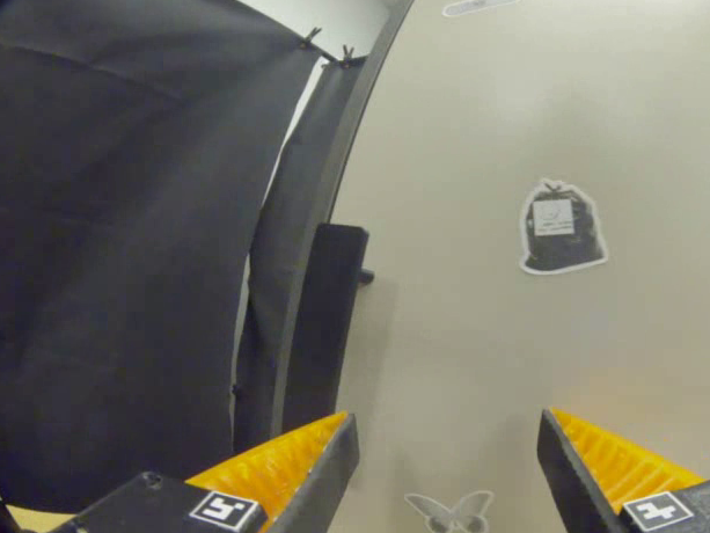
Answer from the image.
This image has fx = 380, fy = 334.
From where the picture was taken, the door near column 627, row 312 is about 121 millimeters away.
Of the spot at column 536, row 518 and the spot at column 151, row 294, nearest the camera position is the spot at column 536, row 518.
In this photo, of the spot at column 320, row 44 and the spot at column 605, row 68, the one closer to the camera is the spot at column 605, row 68.
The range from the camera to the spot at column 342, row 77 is 960 millimeters.
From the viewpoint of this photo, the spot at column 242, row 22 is 816 millimeters away.
